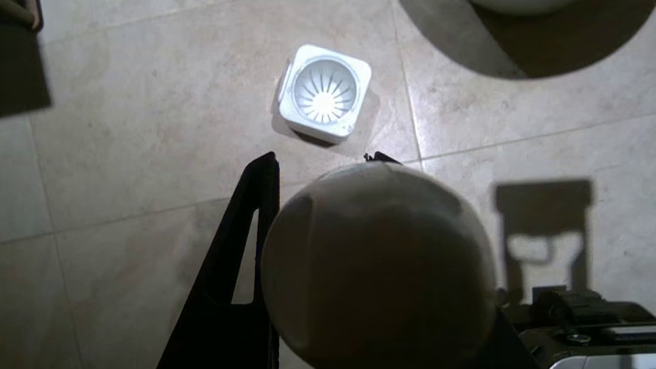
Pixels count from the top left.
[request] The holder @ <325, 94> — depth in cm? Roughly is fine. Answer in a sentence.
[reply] The distance from the camera to the holder @ <325, 94> is 58 cm.
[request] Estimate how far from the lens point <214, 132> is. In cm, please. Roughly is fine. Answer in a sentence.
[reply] The camera sees point <214, 132> at a depth of 70 cm.
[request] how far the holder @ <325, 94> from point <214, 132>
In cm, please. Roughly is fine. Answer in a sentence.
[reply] The Euclidean distance from the holder @ <325, 94> to point <214, 132> measures 22 cm.
